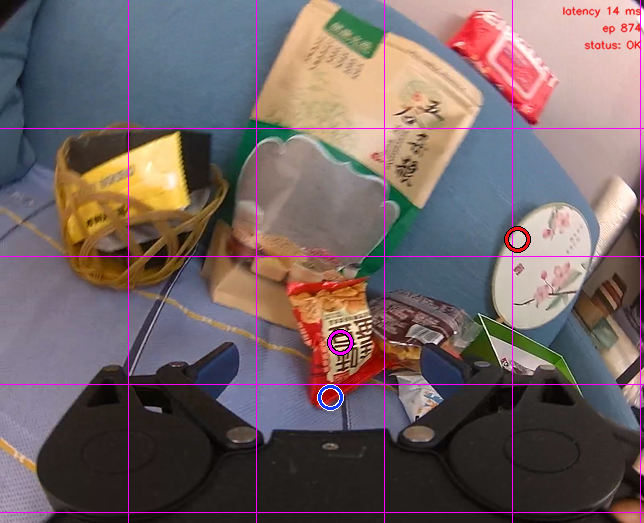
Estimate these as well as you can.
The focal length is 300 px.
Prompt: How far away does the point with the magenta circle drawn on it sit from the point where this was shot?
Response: 22.0 centimeters

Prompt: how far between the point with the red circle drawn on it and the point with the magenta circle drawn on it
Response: 27.1 centimeters

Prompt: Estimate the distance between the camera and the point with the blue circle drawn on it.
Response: 21.3 centimeters

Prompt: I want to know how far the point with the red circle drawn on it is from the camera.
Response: 32.7 centimeters

